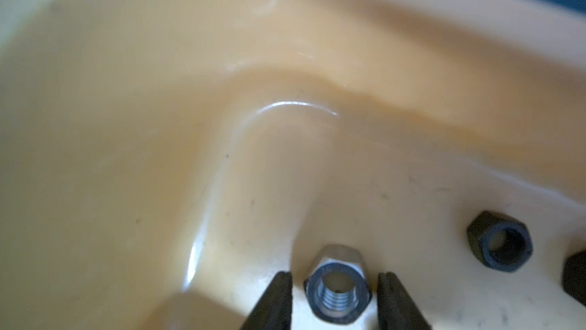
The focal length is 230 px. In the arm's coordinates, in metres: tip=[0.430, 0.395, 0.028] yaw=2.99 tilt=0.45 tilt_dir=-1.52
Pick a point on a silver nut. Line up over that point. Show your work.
Silver nut: at (338, 292)
Going straight down, the gripper lands at: (328, 285)
Offset right in the image ≈ 0.004 m
Offset up in the image ≈ -0.004 m
Image right, in the arm's axes = (cos(yaw), sin(yaw)) = (cos(2.99), sin(2.99)) = (-0.989, 0.151)
Image up, in the arm's axes = (-sin(yaw), cos(yaw)) = (-0.151, -0.989)
Move = offset right · image right + offset up · image up = 0.004 · (-0.989, 0.151) + (-0.004) · (-0.151, -0.989) = (-0.003, 0.005) m
Goal = tip + move = (0.430, 0.395) + (-0.003, 0.005) = (0.427, 0.400) m
Length of the move = √((-0.003)² + 0.005²) = 0.006 m
Already lined up (within 0.02 m)? 0.006 < 0.02, so yes
